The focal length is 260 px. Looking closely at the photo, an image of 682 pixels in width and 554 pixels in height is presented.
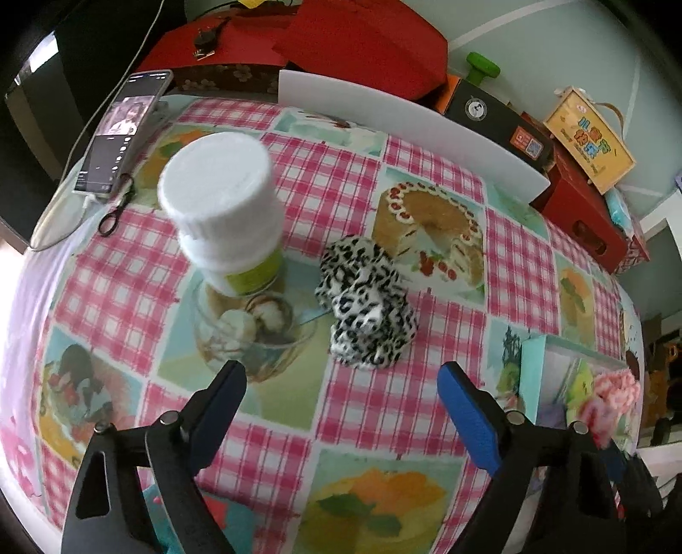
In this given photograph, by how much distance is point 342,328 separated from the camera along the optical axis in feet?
0.500

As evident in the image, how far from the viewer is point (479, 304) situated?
0.672 ft

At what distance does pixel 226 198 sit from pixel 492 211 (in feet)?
0.890

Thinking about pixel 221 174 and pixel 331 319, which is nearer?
pixel 221 174

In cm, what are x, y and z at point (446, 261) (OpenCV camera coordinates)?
(9.3, -2.8, 21.3)

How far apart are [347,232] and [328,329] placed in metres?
0.080

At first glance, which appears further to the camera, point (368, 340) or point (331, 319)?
point (331, 319)

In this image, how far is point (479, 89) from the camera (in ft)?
0.674

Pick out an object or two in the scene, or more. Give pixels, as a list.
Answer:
- phone (119, 137)

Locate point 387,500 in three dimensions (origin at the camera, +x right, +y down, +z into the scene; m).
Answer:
(0.034, 0.146, 0.140)

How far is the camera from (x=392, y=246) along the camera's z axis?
0.681 feet

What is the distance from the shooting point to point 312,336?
174mm

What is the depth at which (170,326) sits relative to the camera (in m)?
0.156

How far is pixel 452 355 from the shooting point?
187 millimetres

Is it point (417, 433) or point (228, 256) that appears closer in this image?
point (228, 256)

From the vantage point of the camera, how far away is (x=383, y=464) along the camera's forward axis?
15.0cm

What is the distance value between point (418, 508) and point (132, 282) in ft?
0.911

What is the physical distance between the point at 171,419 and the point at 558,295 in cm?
36.1
